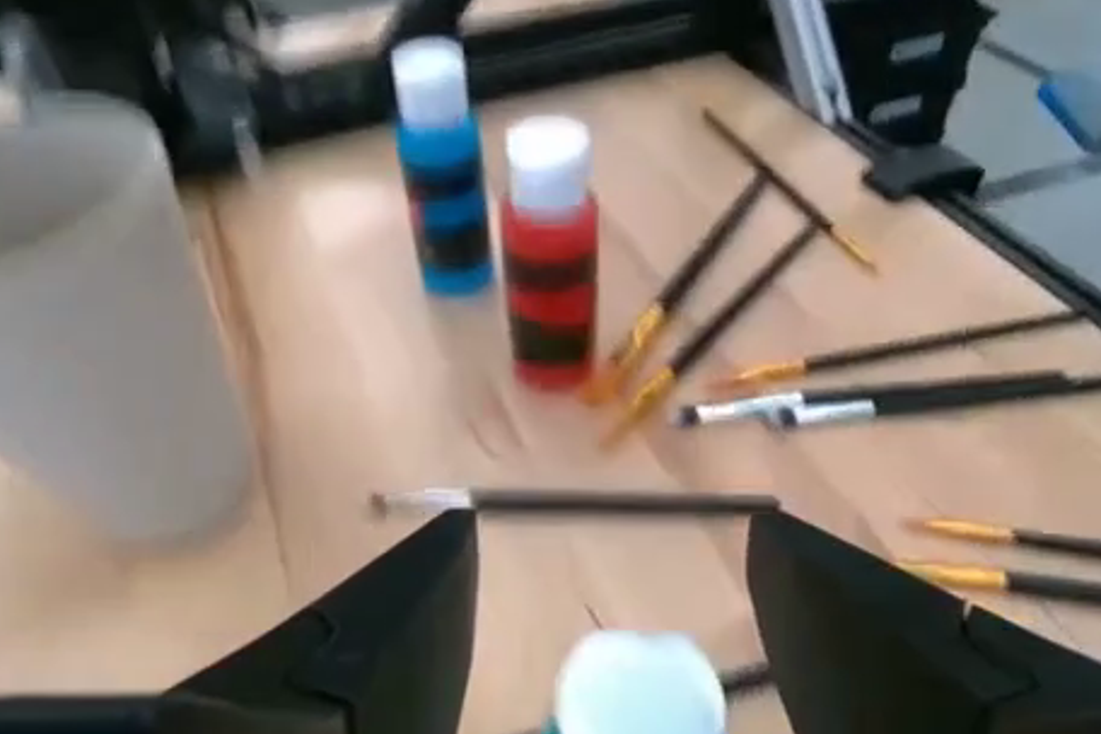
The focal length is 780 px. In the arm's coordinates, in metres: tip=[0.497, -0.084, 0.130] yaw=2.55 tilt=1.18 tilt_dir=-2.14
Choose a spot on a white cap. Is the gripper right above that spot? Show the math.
White cap: pixel (636, 727)
Where the gripper would land: (621, 652)
Gap right in the image ≈ 0.001 m
Gap up in the image ≈ -0.012 m
Image right, in the arm's axes = (cos(yaw), sin(yaw)) = (cos(2.55), sin(2.55)) = (-0.830, 0.558)
Image up, in the arm's axes = (-sin(yaw), cos(yaw)) = (-0.558, -0.830)
Move = gap right · image right + gap up · image up = 0.001 · (-0.830, 0.558) + (-0.012) · (-0.558, -0.830) = (0.006, 0.011) m
Target = tip + move = (0.497, -0.084) + (0.006, 0.011) = (0.503, -0.073) m
Distance to move = √(0.006² + 0.011²) = 0.013 m
Lined up (within 0.02 m)? 0.013 < 0.02, so yes
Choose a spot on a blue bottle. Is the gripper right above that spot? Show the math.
Blue bottle: pixel (440, 167)
Where the gripper would land: (621, 652)
Gap right in the image ≈ -0.055 m
Gap up in the image ≈ 0.221 m
Image right, in the arm's axes = (cos(yaw), sin(yaw)) = (cos(2.55), sin(2.55)) = (-0.830, 0.558)
Image up, in the arm's axes = (-sin(yaw), cos(yaw)) = (-0.558, -0.830)
Move = gap right · image right + gap up · image up = -0.055 · (-0.830, 0.558) + 0.221 · (-0.558, -0.830) = (-0.078, -0.214) m
Target = tip + move = (0.497, -0.084) + (-0.078, -0.214) = (0.419, -0.298) m
Distance to move = √((-0.078)² + (-0.214)²) = 0.228 m
Lined up (within 0.02 m)? 0.228 ≥ 0.02, so no
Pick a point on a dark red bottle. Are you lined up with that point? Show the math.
Dark red bottle: pixel (546, 242)
Where the gripper would land: (621, 652)
Gap right in the image ≈ -0.014 m
Gap up in the image ≈ 0.161 m
Image right, in the arm's axes = (cos(yaw), sin(yaw)) = (cos(2.55), sin(2.55)) = (-0.830, 0.558)
Image up, in the arm's axes = (-sin(yaw), cos(yaw)) = (-0.558, -0.830)
Move = gap right · image right + gap up · image up = -0.014 · (-0.830, 0.558) + 0.161 · (-0.558, -0.830) = (-0.078, -0.141) m
Target = tip + move = (0.497, -0.084) + (-0.078, -0.141) = (0.419, -0.225) m
Distance to move = √((-0.078)² + (-0.141)²) = 0.161 m
Lined up (within 0.02 m)? 0.161 ≥ 0.02, so no
